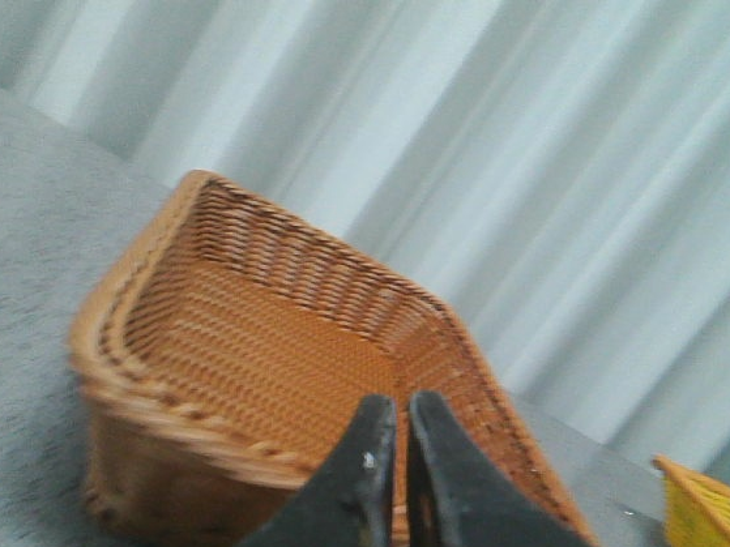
After a 20 cm push forward along its pointing axis, is the end effector still shy of the brown wicker basket seen at (233,342)?
Options: No | Yes
Yes

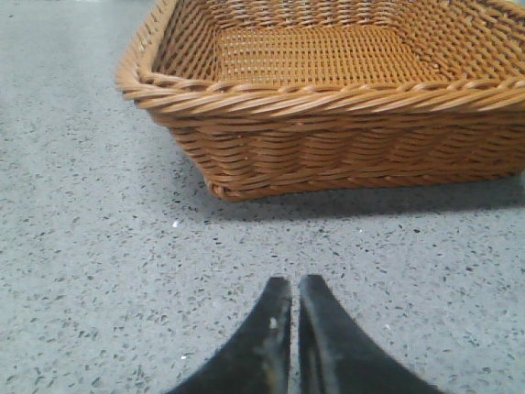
After a 3 cm push forward along its pointing axis, is the end effector still shy of the brown wicker basket seen at (286,95)?
Options: No | Yes
Yes

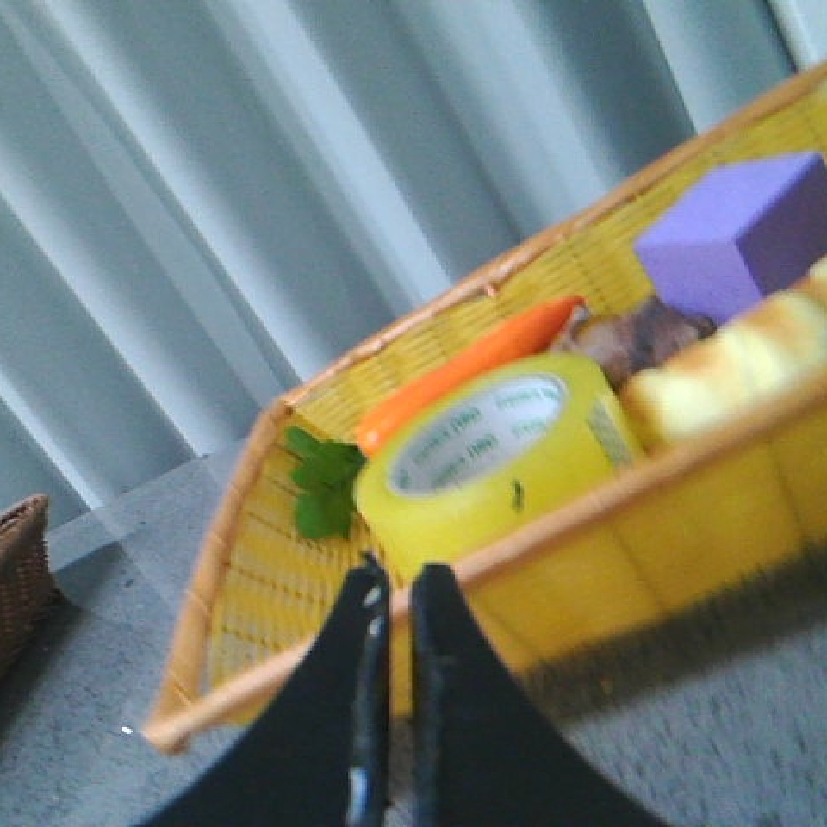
After a 4 cm push forward along its pointing axis, is the end effector still shy of the yellow basket seen at (722,507)?
Options: No | Yes
Yes

